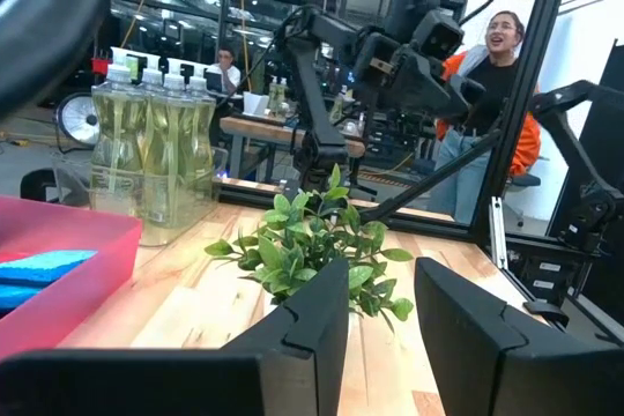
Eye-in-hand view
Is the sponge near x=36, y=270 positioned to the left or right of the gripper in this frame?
left
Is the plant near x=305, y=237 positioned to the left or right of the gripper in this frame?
left
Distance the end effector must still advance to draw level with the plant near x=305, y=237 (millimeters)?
approx. 185 millimeters
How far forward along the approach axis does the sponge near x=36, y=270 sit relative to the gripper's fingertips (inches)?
approx. 8.8 inches
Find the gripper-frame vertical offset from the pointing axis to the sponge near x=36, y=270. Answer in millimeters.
down: 123 millimeters
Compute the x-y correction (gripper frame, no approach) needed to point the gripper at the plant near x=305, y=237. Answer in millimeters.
left: 48 millimeters / down: 70 millimeters
